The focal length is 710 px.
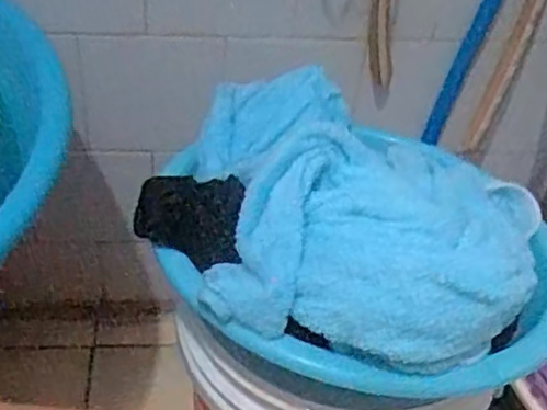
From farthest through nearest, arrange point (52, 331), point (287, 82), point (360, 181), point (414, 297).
point (52, 331) > point (287, 82) > point (360, 181) > point (414, 297)

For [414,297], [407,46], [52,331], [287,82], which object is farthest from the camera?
[52,331]

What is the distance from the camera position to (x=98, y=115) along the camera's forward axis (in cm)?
83.0

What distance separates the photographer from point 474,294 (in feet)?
1.404

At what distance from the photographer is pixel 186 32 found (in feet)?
2.401

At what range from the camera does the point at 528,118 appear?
2.772ft

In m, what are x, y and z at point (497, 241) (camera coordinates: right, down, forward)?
(0.146, 0.024, 0.470)

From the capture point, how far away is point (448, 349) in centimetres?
44.2

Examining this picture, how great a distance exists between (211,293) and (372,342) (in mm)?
108

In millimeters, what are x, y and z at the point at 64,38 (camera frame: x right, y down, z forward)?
(-215, -171, 721)

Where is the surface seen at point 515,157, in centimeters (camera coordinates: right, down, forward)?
(29.7, -5.8, 87.9)

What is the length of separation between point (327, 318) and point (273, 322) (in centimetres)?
3.9

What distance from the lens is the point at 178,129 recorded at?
853 mm

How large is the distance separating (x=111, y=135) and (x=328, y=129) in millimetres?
441

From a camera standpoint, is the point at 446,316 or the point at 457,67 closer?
the point at 446,316

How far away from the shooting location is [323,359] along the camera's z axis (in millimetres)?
460

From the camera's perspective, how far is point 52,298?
0.948m

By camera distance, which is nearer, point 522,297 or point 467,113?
point 522,297

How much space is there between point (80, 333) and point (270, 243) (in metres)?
0.603

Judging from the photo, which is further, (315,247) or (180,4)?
(180,4)

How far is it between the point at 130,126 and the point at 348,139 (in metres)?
0.421

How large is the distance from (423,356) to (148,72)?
1.550 feet

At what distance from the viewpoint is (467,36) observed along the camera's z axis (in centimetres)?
76.4
